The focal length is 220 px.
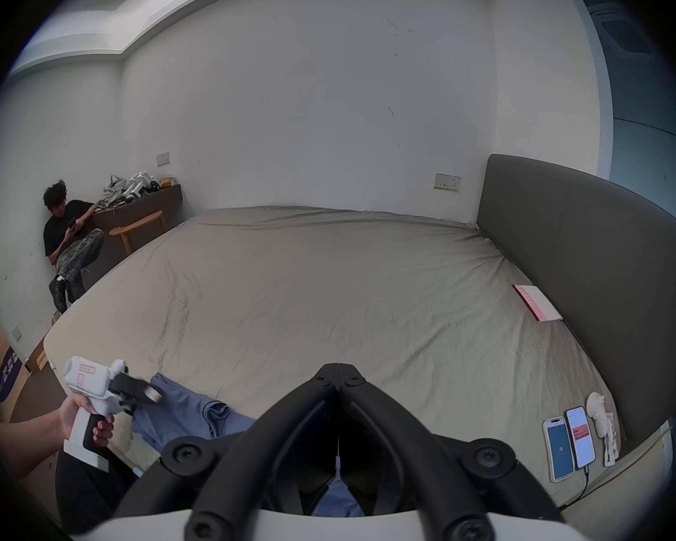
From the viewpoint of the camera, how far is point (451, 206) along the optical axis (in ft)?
4.16

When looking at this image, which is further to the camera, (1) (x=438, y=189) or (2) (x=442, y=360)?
(1) (x=438, y=189)

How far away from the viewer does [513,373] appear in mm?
369

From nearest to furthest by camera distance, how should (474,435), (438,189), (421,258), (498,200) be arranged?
(474,435) → (421,258) → (498,200) → (438,189)

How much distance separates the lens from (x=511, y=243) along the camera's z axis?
33.71 inches

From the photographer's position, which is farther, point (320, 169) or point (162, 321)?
point (320, 169)

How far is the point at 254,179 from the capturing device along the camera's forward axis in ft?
4.41

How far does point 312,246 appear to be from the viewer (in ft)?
3.00

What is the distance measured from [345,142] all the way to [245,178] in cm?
71.6

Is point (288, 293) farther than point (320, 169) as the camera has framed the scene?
No

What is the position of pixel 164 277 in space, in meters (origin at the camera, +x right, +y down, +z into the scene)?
(-0.688, 0.023, 0.692)

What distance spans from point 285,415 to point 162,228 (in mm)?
1779

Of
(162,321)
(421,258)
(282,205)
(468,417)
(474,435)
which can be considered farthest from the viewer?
(282,205)

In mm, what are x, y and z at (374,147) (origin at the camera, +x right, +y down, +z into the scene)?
(215, -736, 1162)

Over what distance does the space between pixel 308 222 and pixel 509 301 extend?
1019 mm

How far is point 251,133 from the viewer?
118.3 cm

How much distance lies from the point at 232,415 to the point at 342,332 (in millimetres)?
307

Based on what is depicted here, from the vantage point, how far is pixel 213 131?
3.872 ft

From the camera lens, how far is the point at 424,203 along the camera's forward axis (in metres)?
1.29

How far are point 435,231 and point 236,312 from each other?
1.05 m

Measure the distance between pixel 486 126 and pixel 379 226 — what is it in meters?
0.98

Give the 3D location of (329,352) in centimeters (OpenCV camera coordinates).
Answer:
(-1.9, 18.0, 46.1)

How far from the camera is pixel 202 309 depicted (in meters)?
0.56
